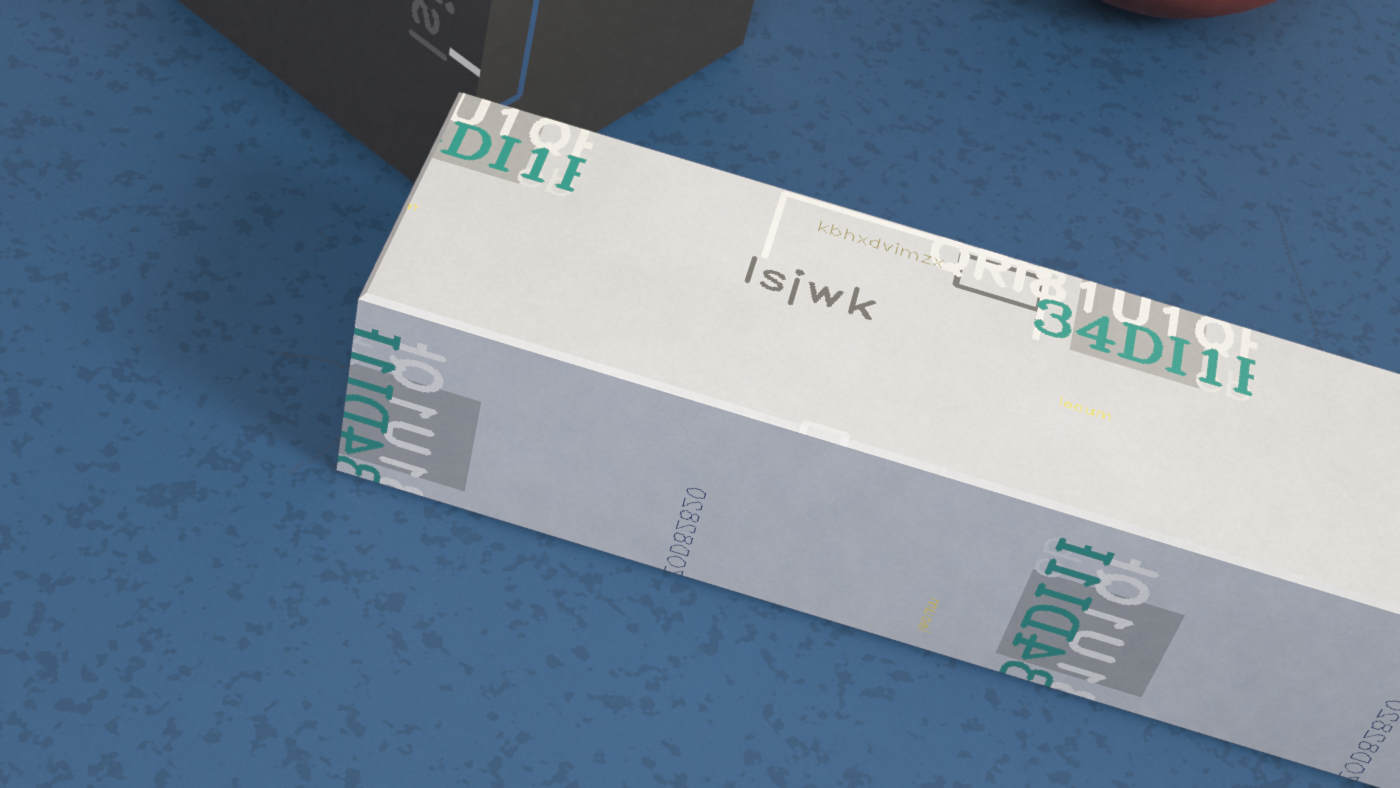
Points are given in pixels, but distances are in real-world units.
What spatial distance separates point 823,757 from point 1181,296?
0.123 meters

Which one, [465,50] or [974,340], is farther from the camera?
[465,50]

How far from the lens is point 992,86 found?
45.8cm

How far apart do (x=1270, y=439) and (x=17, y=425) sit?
0.586ft

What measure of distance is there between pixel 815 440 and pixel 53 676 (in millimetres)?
106

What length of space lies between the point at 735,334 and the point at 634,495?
0.090ft

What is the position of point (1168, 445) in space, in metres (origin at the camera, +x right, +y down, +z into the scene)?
(0.065, 0.007, 0.349)

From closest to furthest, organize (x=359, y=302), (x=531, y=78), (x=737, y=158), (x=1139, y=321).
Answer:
(x=359, y=302), (x=1139, y=321), (x=531, y=78), (x=737, y=158)

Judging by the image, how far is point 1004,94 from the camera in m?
0.457

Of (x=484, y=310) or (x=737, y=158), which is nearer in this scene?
(x=484, y=310)

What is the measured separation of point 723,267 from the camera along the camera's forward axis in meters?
0.357

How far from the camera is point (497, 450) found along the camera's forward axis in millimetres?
355

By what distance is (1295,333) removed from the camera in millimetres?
427

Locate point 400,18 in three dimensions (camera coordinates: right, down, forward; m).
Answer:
(-0.047, -0.059, 0.391)

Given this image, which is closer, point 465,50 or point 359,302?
point 359,302

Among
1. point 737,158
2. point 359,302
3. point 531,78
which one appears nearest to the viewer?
point 359,302

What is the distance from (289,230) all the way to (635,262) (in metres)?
0.072

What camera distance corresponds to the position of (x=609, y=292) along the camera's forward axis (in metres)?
0.349

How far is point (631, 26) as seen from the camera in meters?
0.414

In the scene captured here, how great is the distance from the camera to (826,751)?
0.349 m

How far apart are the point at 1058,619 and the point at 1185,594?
0.062 ft

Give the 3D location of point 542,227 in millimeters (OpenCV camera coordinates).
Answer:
(-22, -24, 355)

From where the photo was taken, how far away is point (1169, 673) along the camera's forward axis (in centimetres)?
35.5
